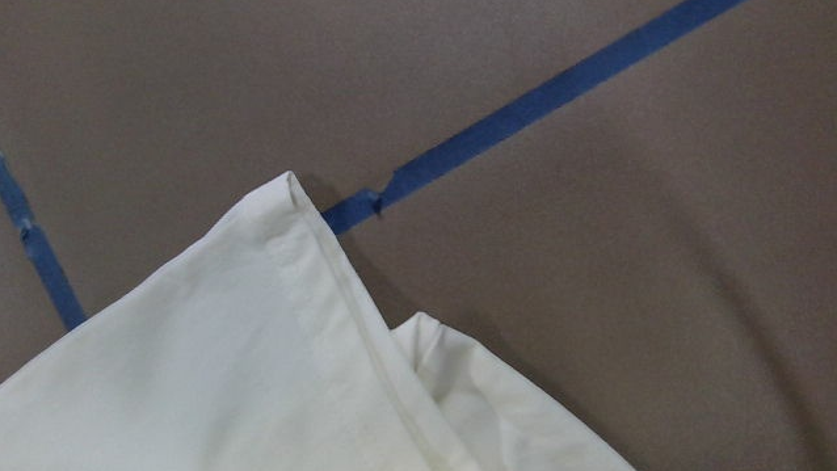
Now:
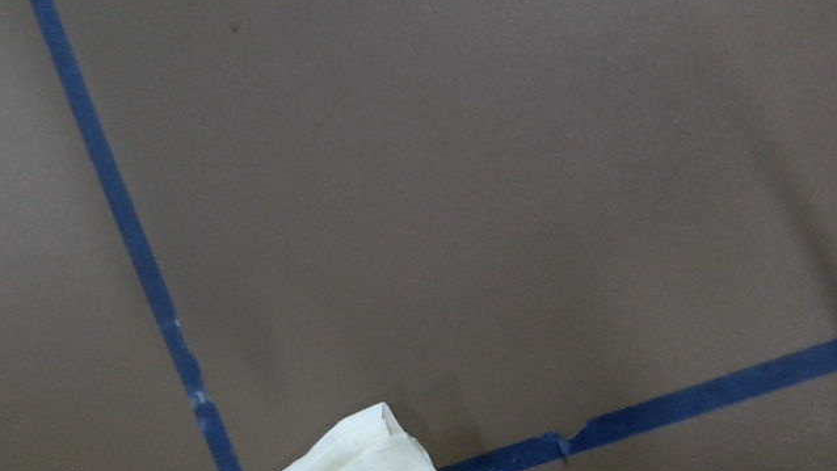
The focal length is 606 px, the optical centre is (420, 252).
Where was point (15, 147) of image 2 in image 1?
out of view
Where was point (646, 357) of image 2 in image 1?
[440, 98]
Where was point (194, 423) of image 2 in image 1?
[21, 249]
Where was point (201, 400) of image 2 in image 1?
[28, 227]
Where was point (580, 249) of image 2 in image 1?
[369, 8]
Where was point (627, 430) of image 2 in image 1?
[432, 173]
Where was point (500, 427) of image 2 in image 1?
[315, 194]
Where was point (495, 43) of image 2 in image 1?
out of view
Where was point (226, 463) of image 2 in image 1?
[57, 288]
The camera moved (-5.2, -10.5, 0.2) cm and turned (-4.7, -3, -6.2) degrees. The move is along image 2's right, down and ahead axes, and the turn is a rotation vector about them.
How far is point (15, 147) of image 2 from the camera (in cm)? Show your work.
Match in image 1: out of view, so can't triangulate
Depth ≈ 25.8 cm
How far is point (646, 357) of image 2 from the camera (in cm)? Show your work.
Match in image 1: (440, 98)
Lens distortion: small
Without the rotation = (440, 98) rotated by (4.7, 3, 6.2) degrees = (492, 48)
Disparity in y = 48 - 357 = -309 px
Pixels from centre = 48 - 252 = -204 px
Depth = (focal length · move down - pixels from centre · move ahead) / disparity = (606 · (-10.5) - (-204) · 0.2) / (-309) = (-6363 - (-40.8)) / (-309) = -6322.2 / (-309) = 20.5 cm
